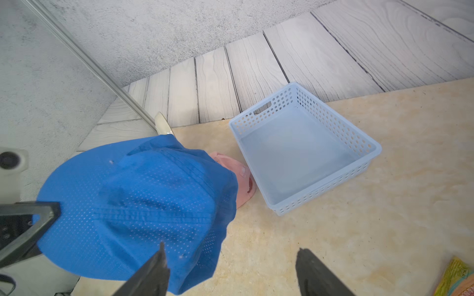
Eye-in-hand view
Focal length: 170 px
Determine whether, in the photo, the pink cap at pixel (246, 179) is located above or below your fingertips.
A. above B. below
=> A. above
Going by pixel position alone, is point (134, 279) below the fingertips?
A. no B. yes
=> B. yes
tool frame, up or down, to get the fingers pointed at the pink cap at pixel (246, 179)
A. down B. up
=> A. down
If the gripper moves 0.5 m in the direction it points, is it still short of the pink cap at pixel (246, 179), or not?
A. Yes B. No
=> B. No
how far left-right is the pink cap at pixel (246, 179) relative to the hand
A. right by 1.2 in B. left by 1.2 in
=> A. right by 1.2 in
